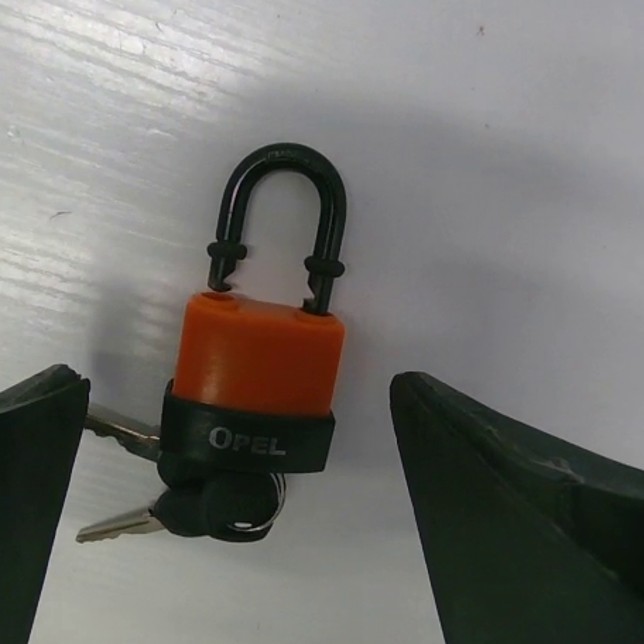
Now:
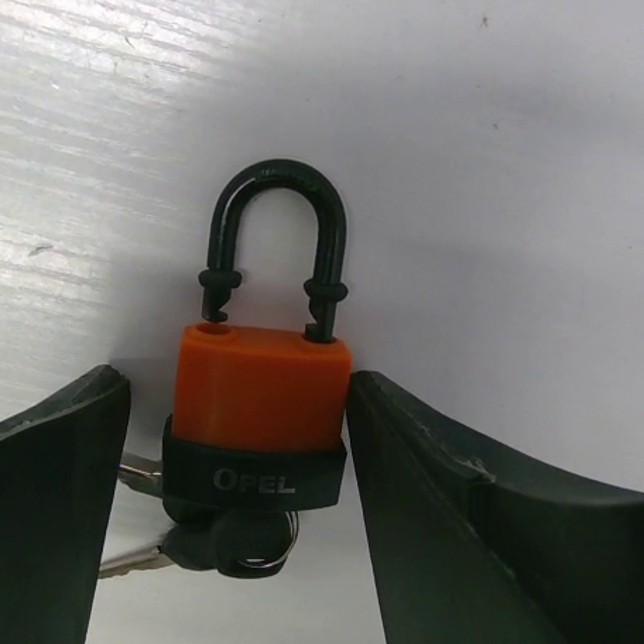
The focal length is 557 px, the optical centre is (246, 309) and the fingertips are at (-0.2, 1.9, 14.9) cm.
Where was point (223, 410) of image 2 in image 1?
[223, 372]
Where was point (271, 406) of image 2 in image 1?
[268, 368]
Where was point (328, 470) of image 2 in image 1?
[317, 436]
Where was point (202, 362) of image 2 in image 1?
[206, 326]
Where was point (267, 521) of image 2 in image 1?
[256, 484]
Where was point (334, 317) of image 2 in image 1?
[330, 292]
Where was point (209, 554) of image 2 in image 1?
[199, 517]
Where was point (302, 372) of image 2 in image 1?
[299, 338]
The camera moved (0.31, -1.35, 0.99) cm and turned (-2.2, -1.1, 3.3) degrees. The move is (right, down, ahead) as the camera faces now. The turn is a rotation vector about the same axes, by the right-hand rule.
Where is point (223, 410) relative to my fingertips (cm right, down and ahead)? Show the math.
Match in image 1: (223, 372)
Lens distortion: small
Without the rotation = (223, 372) rotated by (2.2, 1.1, -3.3) degrees = (237, 351)
Disparity in y = 351 - 410 = -59 px
Pixels from centre = 351 - 309 = 42 px
Depth = (focal length · move down - pixels from centre · move ahead) / disparity = (557 · (-1.35) - 42 · 0.99) / (-59) = (-751.95 - 41.58) / (-59) = -793.53 / (-59) = 13.4 cm
Right of the camera = (x - centre x) · depth / focal length = (223 - 246) · 13.4 / 557 = -0.6 cm
Down from the camera = (y - centre y) · depth / focal length = (410 - 309) · 13.4 / 557 = 2.4 cm
From the fingertips = (right, down, depth) - fingertips = (-0.6, 2.4, 13.4) - (-0.2, 1.9, 14.9) = (-0.4, 0.5, -1.5) cm
Between the fingers? yes
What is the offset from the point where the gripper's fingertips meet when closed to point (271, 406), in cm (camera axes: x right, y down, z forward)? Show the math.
Match in image 1: (268, 368)
Lens distortion: small
Without the rotation = (268, 368) rotated by (2.2, 1.1, -3.3) degrees = (281, 345)
Disparity in y = 345 - 406 = -61 px
Pixels from centre = 345 - 309 = 36 px
Depth = (focal length · move down - pixels from centre · move ahead) / disparity = (557 · (-1.35) - 36 · 0.99) / (-61) = (-751.95 - 35.64) / (-61) = -787.59 / (-61) = 12.9 cm
Right of the camera = (x - centre x) · depth / focal length = (271 - 246) · 12.9 / 557 = 0.6 cm
Down from the camera = (y - centre y) · depth / focal length = (406 - 309) · 12.9 / 557 = 2.2 cm
From the fingertips = (right, down, depth) - fingertips = (0.6, 2.2, 12.9) - (-0.2, 1.9, 14.9) = (0.8, 0.3, -2.0) cm
Between the fingers? maybe
